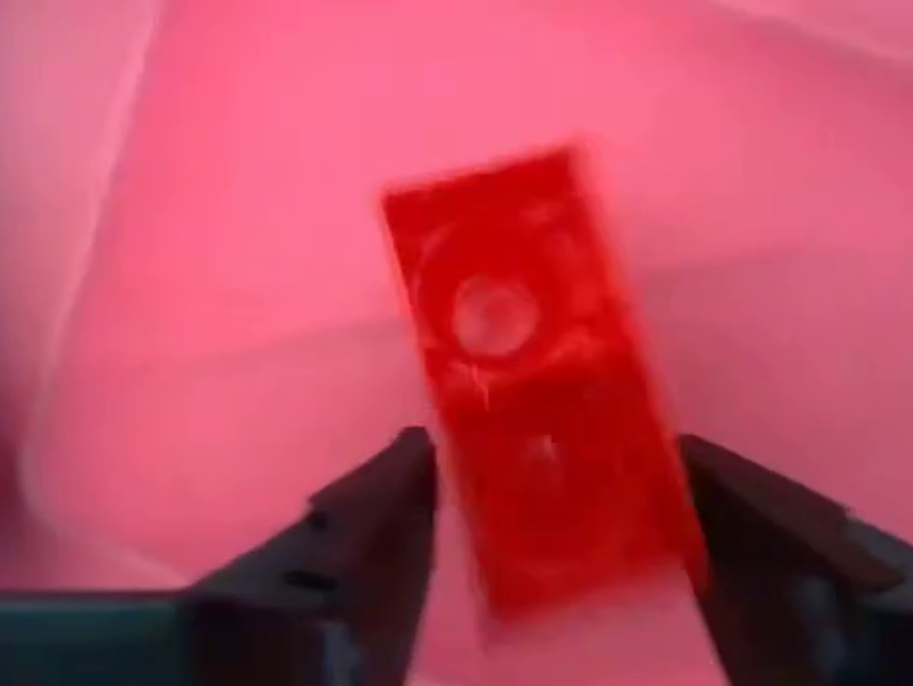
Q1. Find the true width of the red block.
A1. Close to 3 cm.

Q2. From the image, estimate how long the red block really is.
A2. My estimate is 6 cm.

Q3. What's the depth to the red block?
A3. Approximately 9 cm.

